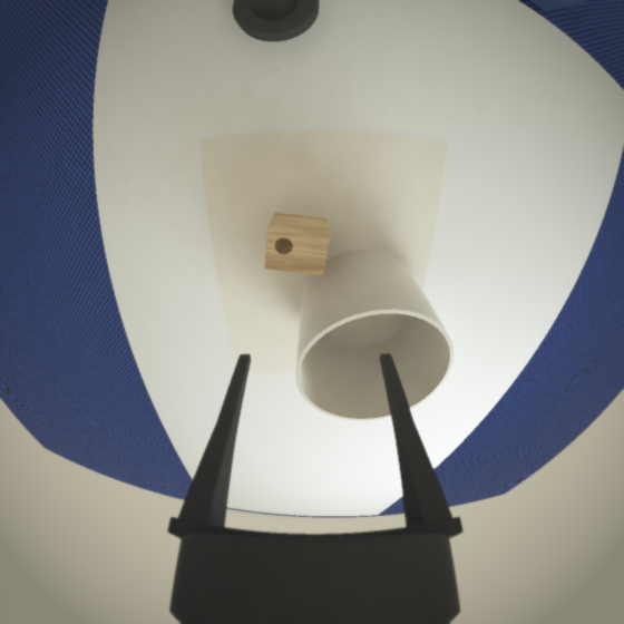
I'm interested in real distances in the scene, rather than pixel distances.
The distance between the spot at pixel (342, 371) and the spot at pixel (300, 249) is 7.6 inches.
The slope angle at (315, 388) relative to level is 90°.
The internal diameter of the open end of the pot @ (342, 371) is 6.4 inches.
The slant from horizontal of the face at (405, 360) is 89°.
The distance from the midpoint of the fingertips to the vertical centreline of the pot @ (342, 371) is 5.4 inches.
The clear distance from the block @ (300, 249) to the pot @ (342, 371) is 0.4 inches.
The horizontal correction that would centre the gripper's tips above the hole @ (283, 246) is 1.3 inches.
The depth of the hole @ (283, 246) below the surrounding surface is 0.8 inches.
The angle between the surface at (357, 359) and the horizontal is 89°.
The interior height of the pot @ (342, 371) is 5.2 inches.
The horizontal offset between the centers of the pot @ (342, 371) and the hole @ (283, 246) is 5.8 inches.
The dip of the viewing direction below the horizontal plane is 55°.
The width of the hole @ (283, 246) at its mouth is 0.7 inches.
